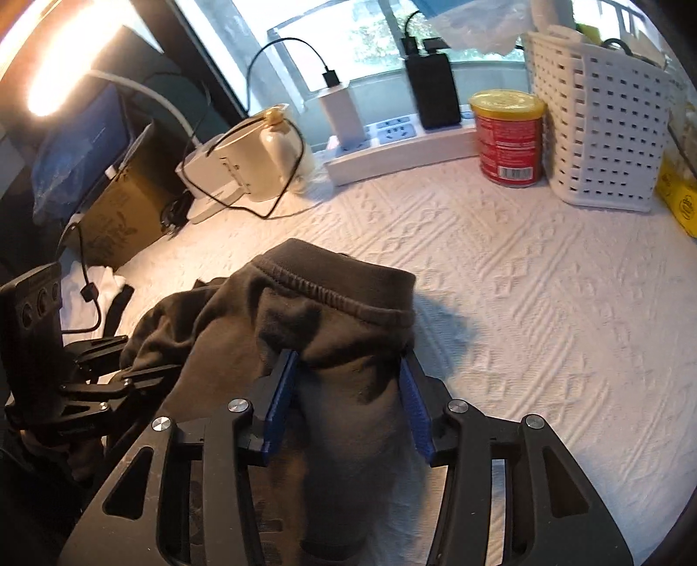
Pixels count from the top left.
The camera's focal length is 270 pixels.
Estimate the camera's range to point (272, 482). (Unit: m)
Point (272, 482) sits about 0.090 m away.
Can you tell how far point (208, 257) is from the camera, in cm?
I'd estimate 25.4 cm.
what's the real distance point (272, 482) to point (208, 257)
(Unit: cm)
Just about 22.8 cm.
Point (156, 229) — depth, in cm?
33.4 cm from the camera.
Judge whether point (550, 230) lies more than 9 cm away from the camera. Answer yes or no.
Yes
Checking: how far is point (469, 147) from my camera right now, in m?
It's roughly 0.189 m from the lens.
